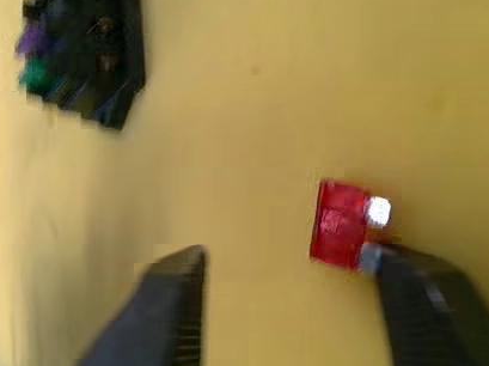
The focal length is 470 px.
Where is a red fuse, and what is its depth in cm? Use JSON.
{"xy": [348, 209], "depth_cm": 9.6}
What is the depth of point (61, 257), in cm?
24.1
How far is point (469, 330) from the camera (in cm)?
6.5
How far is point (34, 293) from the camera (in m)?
0.282
